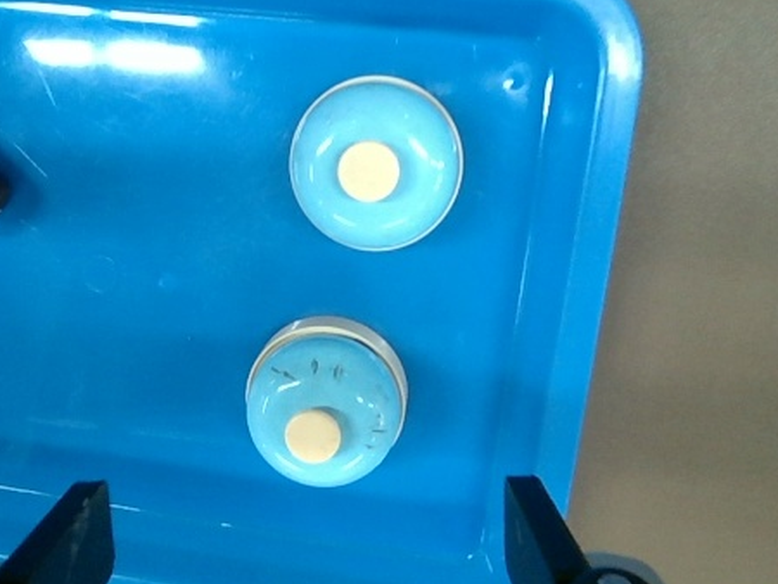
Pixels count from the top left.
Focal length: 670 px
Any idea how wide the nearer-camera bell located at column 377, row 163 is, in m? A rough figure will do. 0.06 meters
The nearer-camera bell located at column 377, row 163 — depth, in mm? 215 millimeters
